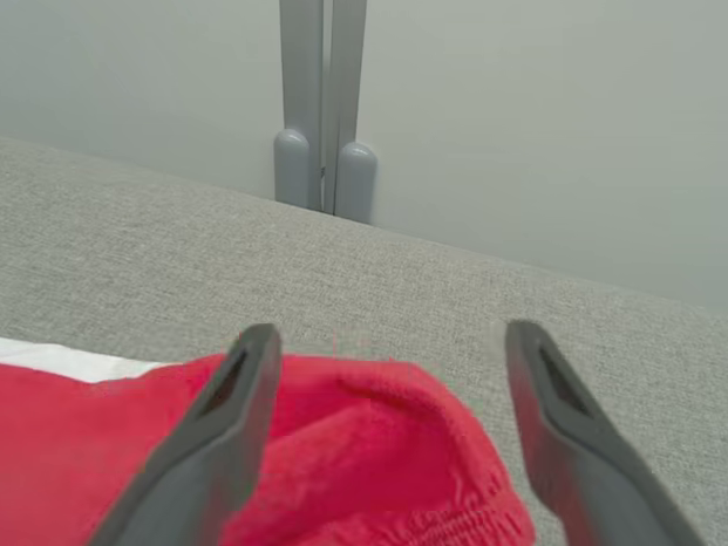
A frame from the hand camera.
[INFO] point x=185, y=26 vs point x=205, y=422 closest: point x=205, y=422
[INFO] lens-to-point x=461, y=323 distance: 0.272 m
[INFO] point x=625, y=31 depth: 0.456 m
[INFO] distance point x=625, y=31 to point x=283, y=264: 0.350 m
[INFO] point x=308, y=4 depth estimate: 0.503 m
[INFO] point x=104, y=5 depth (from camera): 0.544 m
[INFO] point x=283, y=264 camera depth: 0.289 m
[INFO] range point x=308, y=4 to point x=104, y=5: 0.199 m
